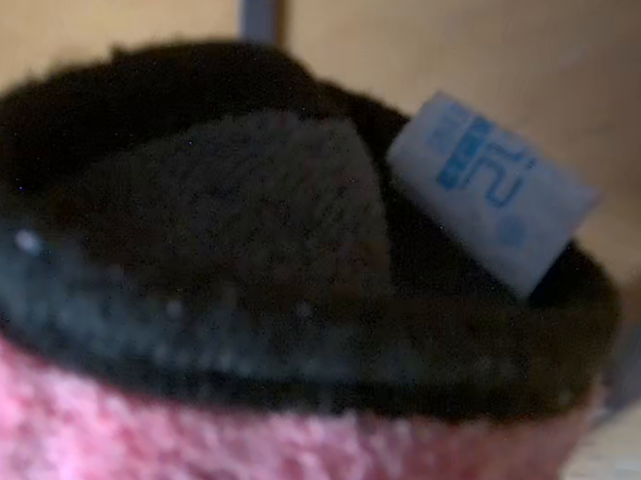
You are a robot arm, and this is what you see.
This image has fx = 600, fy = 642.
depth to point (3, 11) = 12 inches
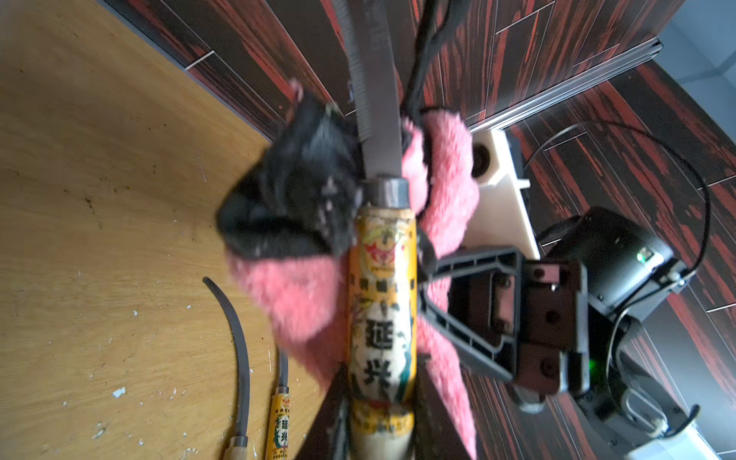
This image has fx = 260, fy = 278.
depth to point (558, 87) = 28 inches
